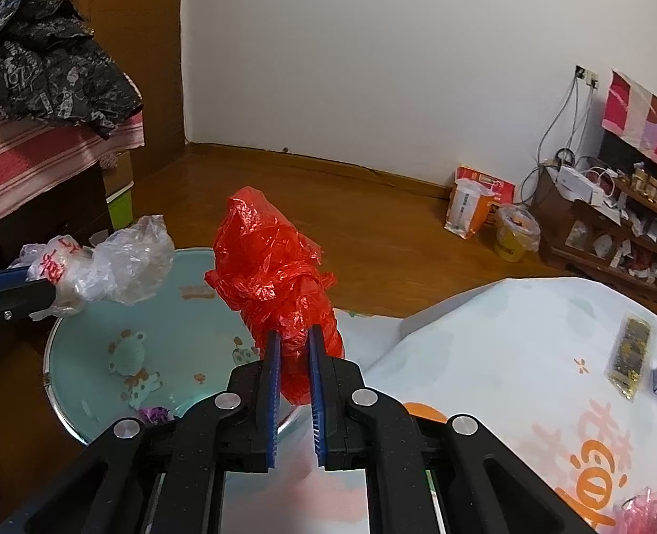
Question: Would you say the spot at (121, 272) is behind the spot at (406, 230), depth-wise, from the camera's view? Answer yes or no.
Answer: no

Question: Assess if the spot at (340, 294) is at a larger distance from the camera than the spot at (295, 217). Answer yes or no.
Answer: no

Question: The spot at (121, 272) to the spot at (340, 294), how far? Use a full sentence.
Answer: The distance separating the spot at (121, 272) and the spot at (340, 294) is roughly 41.6 in.

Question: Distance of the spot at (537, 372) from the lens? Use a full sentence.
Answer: From the viewpoint of this photo, the spot at (537, 372) is 8.4 in away.

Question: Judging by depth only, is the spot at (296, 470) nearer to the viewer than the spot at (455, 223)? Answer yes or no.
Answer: yes

